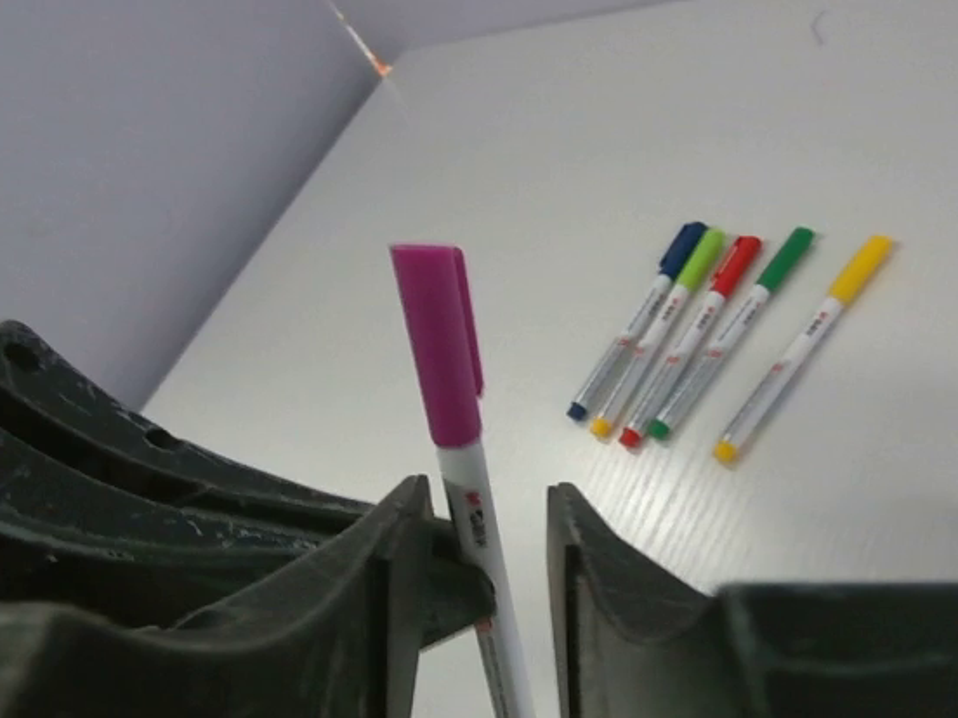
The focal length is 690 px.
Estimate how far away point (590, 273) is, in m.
0.443
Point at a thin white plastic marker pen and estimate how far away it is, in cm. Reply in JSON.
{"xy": [431, 278], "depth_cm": 12.5}
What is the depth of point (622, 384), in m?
0.377
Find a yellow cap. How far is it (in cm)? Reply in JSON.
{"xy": [863, 264], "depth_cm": 34.2}
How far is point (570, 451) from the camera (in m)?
0.381
